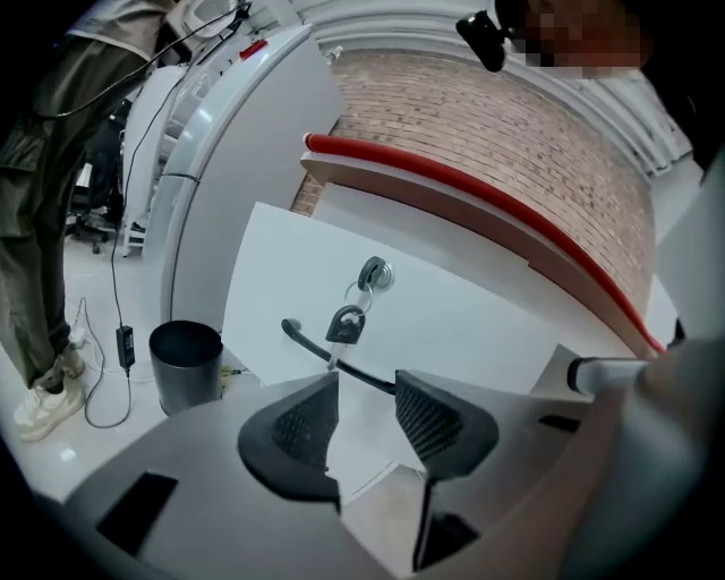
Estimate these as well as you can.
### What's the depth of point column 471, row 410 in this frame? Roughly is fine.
Roughly 0.05 m.

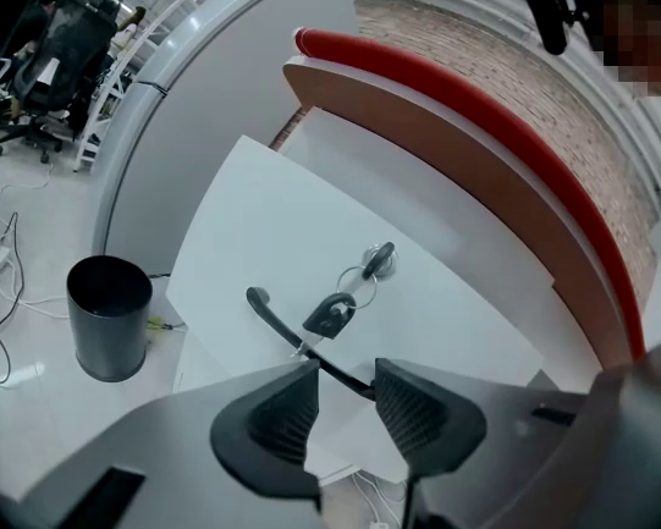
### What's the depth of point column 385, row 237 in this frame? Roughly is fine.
Roughly 0.11 m.

